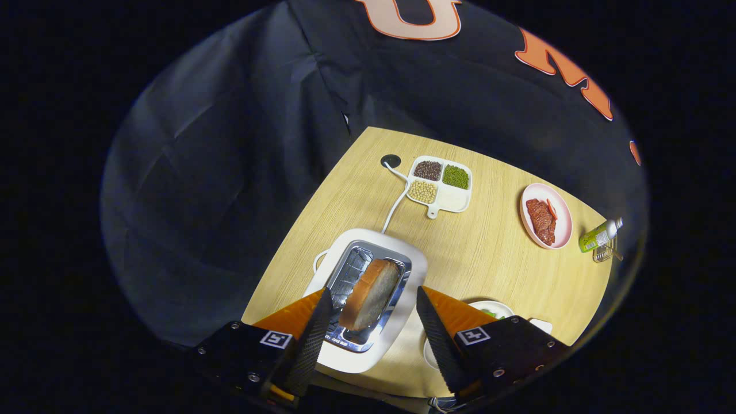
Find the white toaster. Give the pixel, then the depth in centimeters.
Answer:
[376, 349], 16.2 centimeters

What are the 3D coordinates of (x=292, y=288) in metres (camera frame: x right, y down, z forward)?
(-0.181, 0.190, 0.364)

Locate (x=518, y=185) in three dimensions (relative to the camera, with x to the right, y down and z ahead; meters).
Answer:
(0.402, -0.093, 0.403)

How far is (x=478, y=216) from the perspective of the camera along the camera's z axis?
1.266 ft

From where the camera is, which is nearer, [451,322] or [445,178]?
[451,322]

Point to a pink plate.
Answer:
(562, 215)

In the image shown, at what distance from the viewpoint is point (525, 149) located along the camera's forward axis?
0.414 metres

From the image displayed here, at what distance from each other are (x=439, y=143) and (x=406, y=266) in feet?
1.546

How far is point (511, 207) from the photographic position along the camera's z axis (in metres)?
0.379

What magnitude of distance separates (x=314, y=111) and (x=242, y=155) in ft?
1.160

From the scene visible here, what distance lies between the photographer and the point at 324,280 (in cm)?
21.0

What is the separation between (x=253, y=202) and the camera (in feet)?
2.226

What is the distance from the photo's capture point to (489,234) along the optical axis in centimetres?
36.2

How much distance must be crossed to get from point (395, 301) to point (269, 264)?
0.354m

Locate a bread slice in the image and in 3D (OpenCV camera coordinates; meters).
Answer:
(371, 293), at (-0.002, 0.081, 0.156)

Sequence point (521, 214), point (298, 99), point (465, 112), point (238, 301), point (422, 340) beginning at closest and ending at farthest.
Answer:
point (422, 340), point (521, 214), point (465, 112), point (298, 99), point (238, 301)

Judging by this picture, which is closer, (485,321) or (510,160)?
(485,321)

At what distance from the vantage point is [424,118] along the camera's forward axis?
59.6 cm

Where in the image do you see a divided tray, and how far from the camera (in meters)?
(461,208), 0.389 meters

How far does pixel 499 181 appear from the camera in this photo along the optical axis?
0.419 m

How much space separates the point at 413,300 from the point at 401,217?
24.9 centimetres
